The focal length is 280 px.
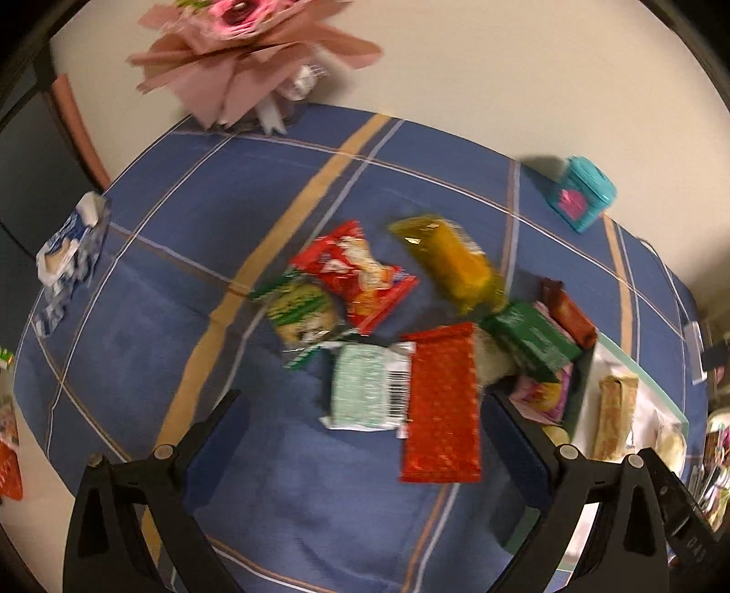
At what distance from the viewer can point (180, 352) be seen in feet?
0.691

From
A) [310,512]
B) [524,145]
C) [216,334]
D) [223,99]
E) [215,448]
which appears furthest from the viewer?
[524,145]

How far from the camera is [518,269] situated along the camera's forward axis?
266mm

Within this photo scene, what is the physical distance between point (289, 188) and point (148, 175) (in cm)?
27.5

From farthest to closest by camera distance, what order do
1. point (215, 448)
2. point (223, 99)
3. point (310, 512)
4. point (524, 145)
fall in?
point (524, 145)
point (223, 99)
point (310, 512)
point (215, 448)

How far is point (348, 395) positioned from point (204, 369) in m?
0.126

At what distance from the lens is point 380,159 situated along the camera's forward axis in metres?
0.325

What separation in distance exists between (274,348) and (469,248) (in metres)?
0.185

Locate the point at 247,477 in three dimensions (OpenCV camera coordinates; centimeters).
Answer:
(-8.8, 12.6, 17.5)

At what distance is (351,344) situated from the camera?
0.674 ft

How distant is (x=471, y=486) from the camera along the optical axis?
0.182 metres

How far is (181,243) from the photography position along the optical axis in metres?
0.258

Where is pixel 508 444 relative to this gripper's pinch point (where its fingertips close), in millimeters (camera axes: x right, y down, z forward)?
(50, 11, -50)

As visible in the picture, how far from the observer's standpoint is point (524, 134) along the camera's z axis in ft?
1.052

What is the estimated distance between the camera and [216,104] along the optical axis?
241mm

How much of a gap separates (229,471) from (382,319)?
0.587 ft

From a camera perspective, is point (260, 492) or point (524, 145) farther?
point (524, 145)

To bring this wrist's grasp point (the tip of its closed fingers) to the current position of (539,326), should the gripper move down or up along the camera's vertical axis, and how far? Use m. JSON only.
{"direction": "up", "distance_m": 0.025}

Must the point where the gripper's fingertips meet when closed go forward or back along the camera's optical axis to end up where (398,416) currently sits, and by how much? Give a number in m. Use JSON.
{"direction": "forward", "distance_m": 0.050}

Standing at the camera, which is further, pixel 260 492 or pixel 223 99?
pixel 223 99

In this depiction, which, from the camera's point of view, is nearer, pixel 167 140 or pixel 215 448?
pixel 215 448

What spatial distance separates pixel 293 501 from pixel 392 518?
0.248 feet

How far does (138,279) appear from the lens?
238 millimetres

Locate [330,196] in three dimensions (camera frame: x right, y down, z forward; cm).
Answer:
(-3.7, -13.0, 29.2)

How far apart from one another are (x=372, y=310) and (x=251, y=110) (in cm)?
34.0

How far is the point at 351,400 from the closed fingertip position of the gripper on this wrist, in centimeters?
6.0

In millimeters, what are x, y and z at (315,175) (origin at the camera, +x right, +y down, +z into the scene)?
(-57, -166, 307)
